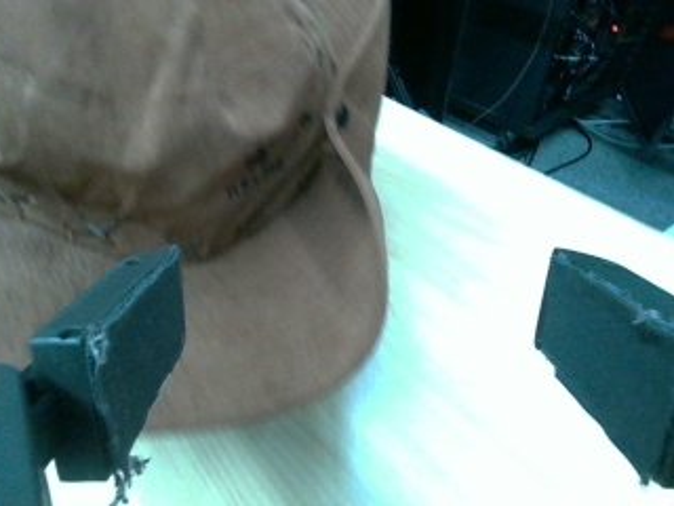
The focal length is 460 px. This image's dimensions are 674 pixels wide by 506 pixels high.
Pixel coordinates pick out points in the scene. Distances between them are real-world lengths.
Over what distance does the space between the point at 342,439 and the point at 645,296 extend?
0.23 m

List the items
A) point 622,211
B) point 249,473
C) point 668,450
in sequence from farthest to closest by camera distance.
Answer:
1. point 622,211
2. point 249,473
3. point 668,450

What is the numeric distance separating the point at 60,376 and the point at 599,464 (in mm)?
301

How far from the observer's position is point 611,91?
1855 millimetres

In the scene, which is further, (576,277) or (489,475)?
(489,475)

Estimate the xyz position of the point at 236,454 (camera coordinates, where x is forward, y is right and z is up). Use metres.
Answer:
(0.267, -0.059, -0.119)

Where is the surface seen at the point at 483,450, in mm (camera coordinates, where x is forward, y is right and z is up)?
(275, 86, -117)

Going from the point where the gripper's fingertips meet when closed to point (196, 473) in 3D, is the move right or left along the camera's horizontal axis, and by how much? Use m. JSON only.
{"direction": "left", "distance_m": 0.084}

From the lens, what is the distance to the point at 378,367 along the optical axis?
31.4 centimetres

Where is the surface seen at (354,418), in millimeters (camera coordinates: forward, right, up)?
(286, 11, -103)

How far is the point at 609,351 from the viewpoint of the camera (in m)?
0.08

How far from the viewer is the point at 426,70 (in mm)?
1474

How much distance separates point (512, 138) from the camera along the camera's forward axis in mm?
1644

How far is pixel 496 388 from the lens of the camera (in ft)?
1.00

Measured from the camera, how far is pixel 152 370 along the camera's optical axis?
81 millimetres

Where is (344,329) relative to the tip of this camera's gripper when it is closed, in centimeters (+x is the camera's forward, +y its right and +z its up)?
(9.3, 0.0, -2.8)

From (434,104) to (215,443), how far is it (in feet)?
4.67

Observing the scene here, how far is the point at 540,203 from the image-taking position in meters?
0.46

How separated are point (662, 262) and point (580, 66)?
153.8cm

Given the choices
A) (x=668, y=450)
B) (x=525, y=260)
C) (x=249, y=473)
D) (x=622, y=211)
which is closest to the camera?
(x=668, y=450)

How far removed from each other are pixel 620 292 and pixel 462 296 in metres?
0.29

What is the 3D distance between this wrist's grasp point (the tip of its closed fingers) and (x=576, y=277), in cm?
4.9

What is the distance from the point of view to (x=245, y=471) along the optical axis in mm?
260

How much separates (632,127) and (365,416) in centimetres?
180.4

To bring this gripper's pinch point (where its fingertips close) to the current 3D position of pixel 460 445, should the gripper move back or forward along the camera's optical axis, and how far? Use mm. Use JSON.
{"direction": "forward", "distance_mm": 163}

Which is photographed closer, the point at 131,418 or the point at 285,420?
the point at 131,418

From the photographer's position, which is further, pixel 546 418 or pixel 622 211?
pixel 622 211
